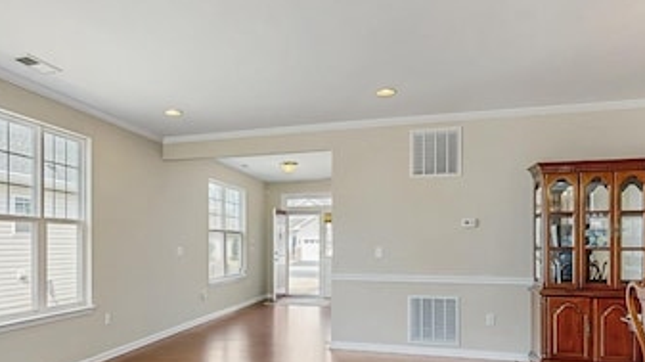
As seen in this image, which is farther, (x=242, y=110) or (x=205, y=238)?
(x=205, y=238)

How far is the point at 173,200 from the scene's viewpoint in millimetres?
6395

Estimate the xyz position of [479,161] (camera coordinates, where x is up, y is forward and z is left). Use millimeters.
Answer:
(167, 5487, -1625)

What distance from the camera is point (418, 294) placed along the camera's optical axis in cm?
549

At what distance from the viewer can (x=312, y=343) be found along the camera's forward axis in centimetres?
582

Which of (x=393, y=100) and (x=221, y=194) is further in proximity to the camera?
(x=221, y=194)

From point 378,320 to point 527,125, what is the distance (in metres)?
2.59

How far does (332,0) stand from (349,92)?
177 cm

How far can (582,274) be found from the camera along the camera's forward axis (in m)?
4.75

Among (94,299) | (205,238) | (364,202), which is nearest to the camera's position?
(94,299)

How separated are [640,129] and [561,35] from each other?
7.48ft

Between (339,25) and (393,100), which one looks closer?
(339,25)

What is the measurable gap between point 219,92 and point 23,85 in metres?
1.64

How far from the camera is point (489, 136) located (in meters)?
5.49

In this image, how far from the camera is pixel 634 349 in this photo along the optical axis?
452cm

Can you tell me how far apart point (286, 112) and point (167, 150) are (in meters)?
1.83

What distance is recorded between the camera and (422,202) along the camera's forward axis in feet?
18.4

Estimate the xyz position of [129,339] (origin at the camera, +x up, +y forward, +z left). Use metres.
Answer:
(-1.80, 5.18, 2.20)

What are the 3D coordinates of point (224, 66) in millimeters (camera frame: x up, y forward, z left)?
(867, 3859, 775)

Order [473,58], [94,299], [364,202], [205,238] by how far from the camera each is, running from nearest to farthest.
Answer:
[473,58] → [94,299] → [364,202] → [205,238]

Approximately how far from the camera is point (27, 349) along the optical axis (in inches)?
149

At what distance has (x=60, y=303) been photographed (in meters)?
4.31

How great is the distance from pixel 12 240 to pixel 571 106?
540 centimetres
